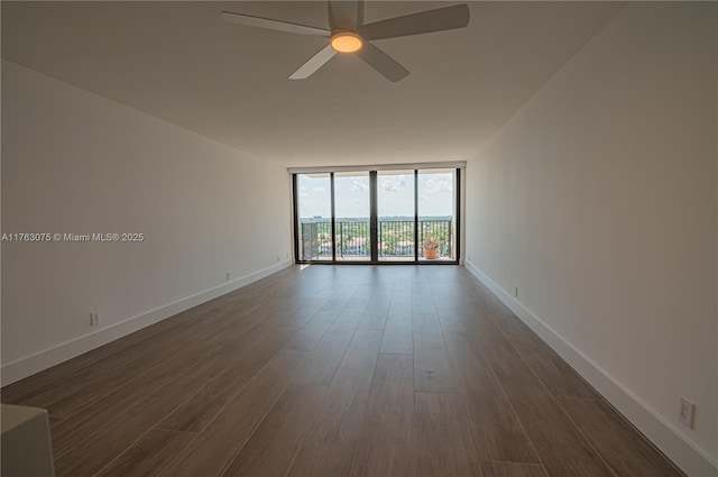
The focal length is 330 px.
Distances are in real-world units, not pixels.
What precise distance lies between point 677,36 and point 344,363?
2.63 metres

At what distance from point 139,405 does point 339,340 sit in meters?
1.51

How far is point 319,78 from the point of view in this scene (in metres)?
2.60

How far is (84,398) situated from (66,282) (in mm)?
1065

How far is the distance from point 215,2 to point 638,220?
8.09 ft

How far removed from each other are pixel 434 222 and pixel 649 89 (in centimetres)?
612

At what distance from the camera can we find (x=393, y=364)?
2.50 metres

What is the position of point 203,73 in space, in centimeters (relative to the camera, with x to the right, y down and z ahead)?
(-117, -124, 250)

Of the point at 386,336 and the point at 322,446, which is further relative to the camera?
the point at 386,336

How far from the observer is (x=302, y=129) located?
412cm

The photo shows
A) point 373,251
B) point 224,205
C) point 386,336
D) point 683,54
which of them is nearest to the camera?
point 683,54

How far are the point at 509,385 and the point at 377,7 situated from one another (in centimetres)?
241

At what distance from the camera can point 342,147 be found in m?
5.24

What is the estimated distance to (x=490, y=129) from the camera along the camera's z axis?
4336mm

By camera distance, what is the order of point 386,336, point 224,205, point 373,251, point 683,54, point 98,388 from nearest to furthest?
point 683,54 < point 98,388 < point 386,336 < point 224,205 < point 373,251

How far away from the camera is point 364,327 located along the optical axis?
3.33 meters

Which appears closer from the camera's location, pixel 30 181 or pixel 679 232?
pixel 679 232

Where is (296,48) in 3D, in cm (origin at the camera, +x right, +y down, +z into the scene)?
(-41, -123, 215)

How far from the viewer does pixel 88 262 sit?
2.85 metres

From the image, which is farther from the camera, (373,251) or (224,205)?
(373,251)

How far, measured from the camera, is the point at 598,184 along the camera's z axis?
2086 mm

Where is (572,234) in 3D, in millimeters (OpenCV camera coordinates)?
(1566, -33, 2424)

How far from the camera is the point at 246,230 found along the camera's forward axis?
5621mm
